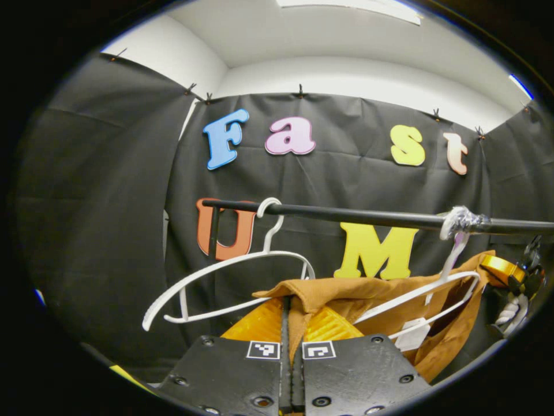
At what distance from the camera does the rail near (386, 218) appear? 16.0 cm.
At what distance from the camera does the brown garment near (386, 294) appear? 13.5 cm.
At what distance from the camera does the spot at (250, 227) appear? 71.6 cm.
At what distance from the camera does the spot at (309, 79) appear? 121.0 cm.
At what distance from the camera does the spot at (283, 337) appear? 7.7 cm.
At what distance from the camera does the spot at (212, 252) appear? 37.0 cm.
